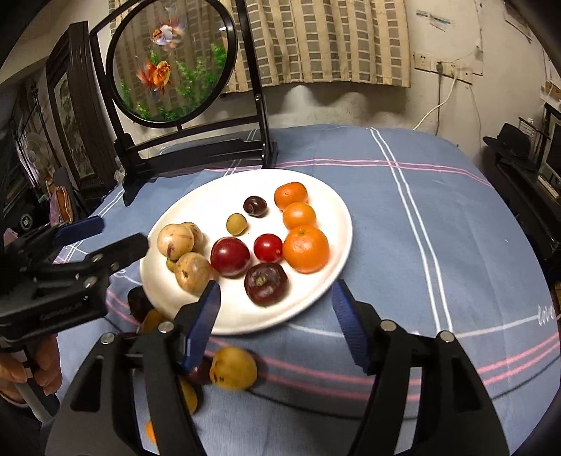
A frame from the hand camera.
Q1. Spin the picture a full turn in its own plane. Which side of the dark purple fruit at pixel (267, 284) is the tan fruit at pixel (175, 242) on then, right or left?
A1. Left

Q2. To set a cup down right next to the tan fruit at pixel (175, 242), which side of the image should it go on, left or right?
A2. Left

